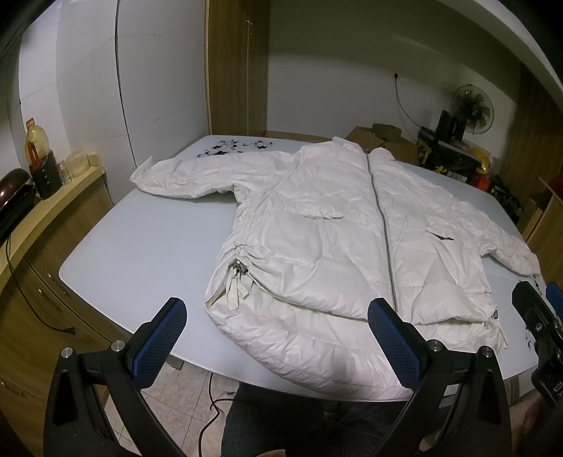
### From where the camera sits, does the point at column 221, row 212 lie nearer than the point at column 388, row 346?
no

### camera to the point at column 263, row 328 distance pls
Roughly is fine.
22 cm

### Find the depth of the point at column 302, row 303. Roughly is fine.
27 cm

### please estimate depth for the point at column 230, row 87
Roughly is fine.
102 cm

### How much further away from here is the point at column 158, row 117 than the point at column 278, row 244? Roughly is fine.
25 cm

